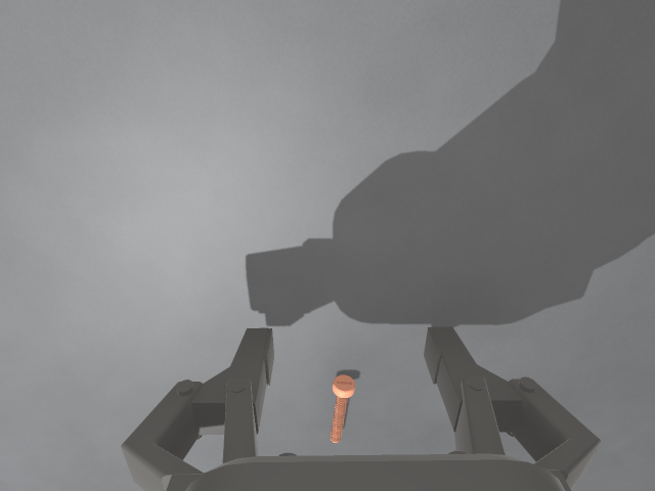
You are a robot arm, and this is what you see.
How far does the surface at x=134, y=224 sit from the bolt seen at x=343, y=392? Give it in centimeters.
10.2
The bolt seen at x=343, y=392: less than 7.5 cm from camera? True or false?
false
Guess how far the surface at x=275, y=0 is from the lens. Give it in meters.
0.096
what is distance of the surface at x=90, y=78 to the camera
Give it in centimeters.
10.5
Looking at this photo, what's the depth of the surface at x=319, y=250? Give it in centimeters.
13.2
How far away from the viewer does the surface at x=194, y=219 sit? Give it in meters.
0.126
